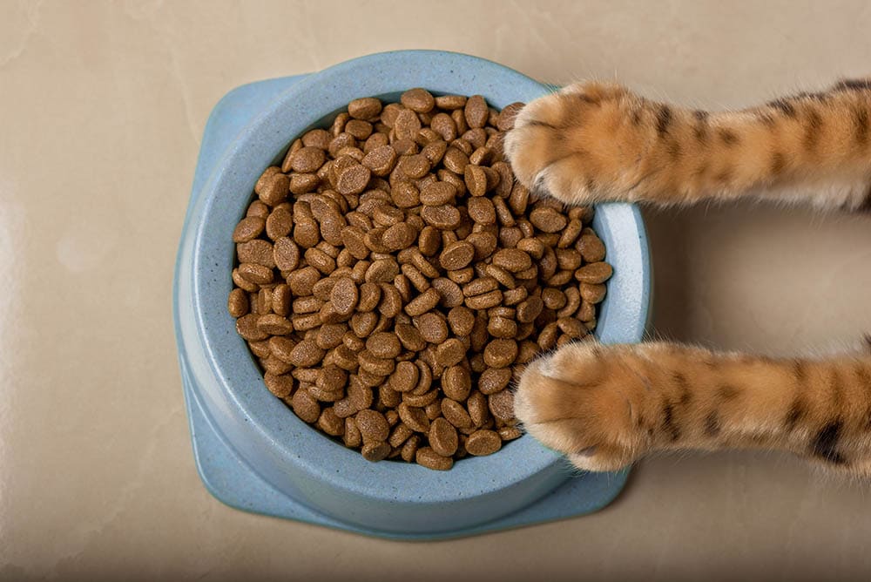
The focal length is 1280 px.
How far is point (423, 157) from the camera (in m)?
0.38
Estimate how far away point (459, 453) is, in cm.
37.6
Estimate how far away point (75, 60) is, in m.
0.46
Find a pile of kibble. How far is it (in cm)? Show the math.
Pixel: (408, 277)
Endpoints: (401, 455), (419, 89)
Apparent size = sqrt((419 - 401)**2 + (455 - 89)**2) = 366 px
True size ~ 10.8 cm
Depth = focal length * true size / apparent size = 1280 * 10.8 / 366 = 37.8 cm
